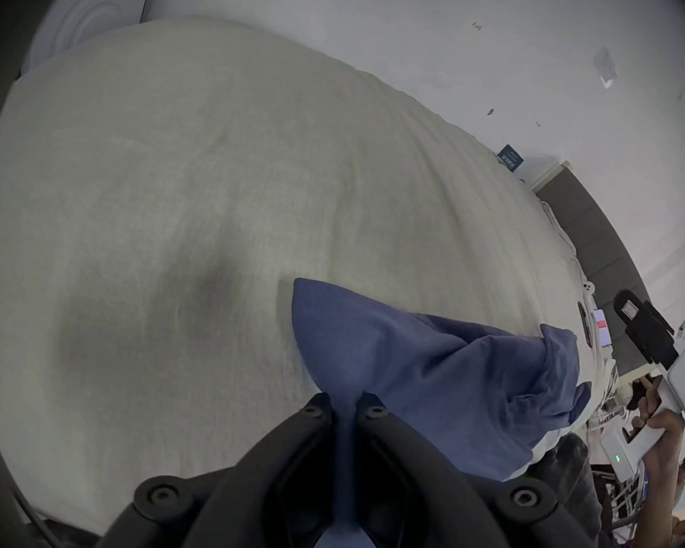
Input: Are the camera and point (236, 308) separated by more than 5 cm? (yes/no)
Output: Yes
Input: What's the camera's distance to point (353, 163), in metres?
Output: ~0.259 m
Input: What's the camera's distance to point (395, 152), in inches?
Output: ~13.0 in
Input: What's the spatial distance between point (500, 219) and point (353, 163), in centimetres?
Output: ~37.2 cm
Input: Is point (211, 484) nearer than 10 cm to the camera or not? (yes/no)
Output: Yes
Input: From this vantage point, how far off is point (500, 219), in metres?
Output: ~0.450 m
